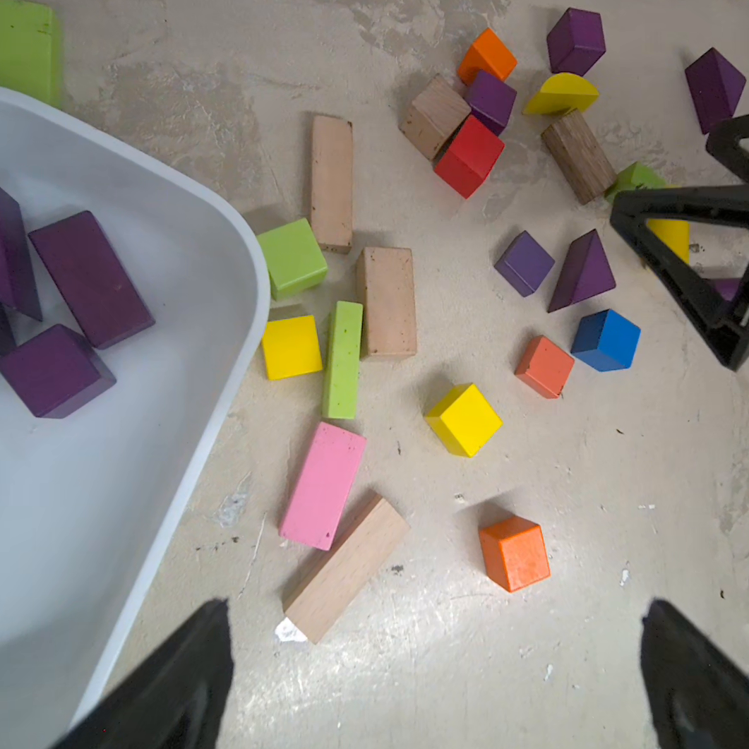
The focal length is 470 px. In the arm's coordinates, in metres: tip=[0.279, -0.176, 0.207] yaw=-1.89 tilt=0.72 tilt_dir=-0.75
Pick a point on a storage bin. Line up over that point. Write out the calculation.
Storage bin: pixel (194, 455)
Where the gripper would land: (331, 508)
Offset right in the picture ≈ -0.062 m
Offset up in the picture ≈ 0.028 m
Picture right, in the arm's axes = (cos(yaw), sin(yaw)) = (cos(-1.89), sin(-1.89)) = (-0.314, -0.949)
Picture up, in the arm's axes = (-sin(yaw), cos(yaw)) = (0.949, -0.314)
Move = offset right · picture right + offset up · picture up = -0.062 · (-0.314, -0.949) + 0.028 · (0.949, -0.314) = (0.046, 0.050) m
New position = tip + move = (0.279, -0.176) + (0.046, 0.050) = (0.325, -0.126) m
Distance to move = √(0.046² + 0.050²) = 0.068 m
Lined up before moving (within 0.02 m)? 0.068 ≥ 0.02, so no
